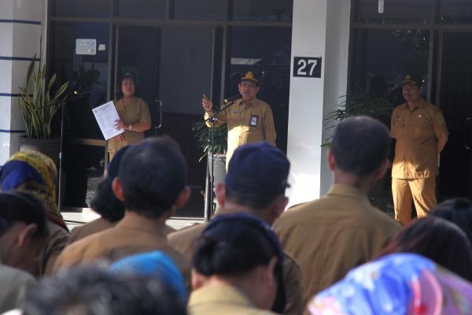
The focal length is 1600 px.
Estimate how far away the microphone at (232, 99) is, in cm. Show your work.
Edge pixels: (223, 102), (240, 95)
Actual size across the view ~ 21.3 cm
Size in pixels = sqrt((240 - 223)**2 + (102 - 95)**2) = 18 px
Depth = focal length * actual size / size in pixels = 1600 * 21.3 / 18 = 1893.3 cm
